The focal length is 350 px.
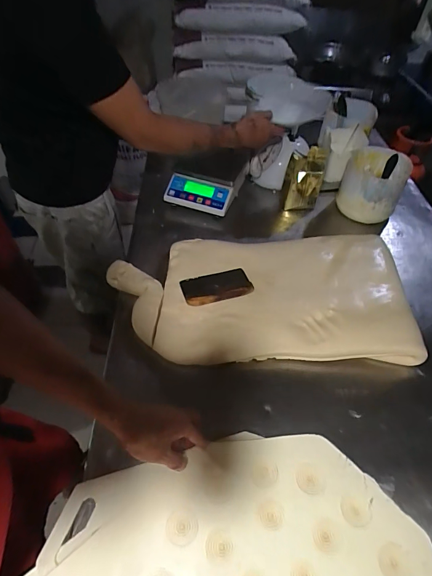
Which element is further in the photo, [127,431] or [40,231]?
[40,231]

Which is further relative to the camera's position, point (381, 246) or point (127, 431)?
point (381, 246)

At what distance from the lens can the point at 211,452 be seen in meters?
0.553

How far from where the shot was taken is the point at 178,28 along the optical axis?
87.28 inches

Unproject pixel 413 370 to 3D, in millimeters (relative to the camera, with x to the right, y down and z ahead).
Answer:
(385, 162, 691)

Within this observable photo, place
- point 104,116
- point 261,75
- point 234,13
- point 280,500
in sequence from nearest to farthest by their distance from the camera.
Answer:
point 280,500
point 104,116
point 234,13
point 261,75

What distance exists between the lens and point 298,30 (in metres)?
1.945

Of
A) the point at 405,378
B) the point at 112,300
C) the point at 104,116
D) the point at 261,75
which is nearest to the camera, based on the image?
the point at 405,378

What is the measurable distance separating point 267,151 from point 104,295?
695 mm

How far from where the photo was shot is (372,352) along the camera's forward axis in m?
0.674

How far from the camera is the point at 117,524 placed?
1.610ft

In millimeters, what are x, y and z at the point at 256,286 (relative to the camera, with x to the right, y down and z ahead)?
(89, -3, 766)

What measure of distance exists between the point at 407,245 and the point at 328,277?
12.29 inches

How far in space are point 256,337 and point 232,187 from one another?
17.86 inches

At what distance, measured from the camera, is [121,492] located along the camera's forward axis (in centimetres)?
51.4

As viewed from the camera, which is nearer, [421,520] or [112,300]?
[421,520]

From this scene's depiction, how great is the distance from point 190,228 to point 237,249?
197mm

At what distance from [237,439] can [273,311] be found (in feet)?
0.880

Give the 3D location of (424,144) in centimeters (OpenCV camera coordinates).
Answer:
(132.5, -90.7, 224.4)

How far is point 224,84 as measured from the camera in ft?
7.248

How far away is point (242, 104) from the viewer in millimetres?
2030

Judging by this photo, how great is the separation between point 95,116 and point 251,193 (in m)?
0.482

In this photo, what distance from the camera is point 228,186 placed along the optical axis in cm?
95.3
